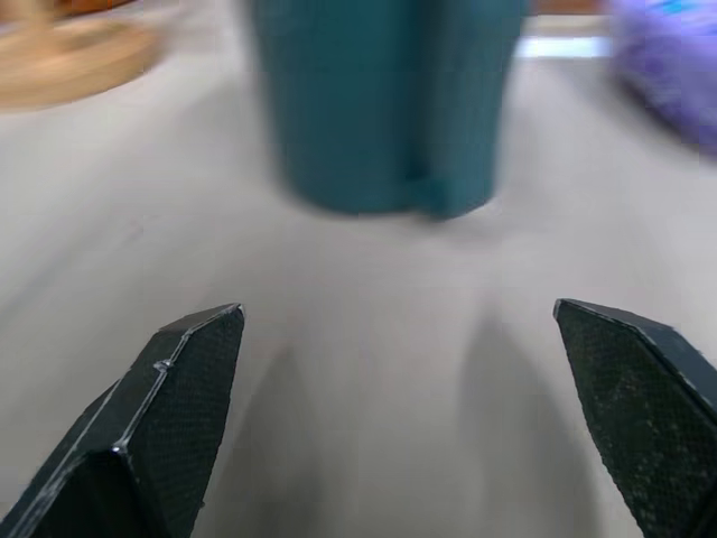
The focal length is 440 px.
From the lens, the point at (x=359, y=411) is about 11 centimeters away.
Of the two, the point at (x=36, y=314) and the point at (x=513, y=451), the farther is the point at (x=36, y=314).
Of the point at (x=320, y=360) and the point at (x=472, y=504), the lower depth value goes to the point at (x=472, y=504).
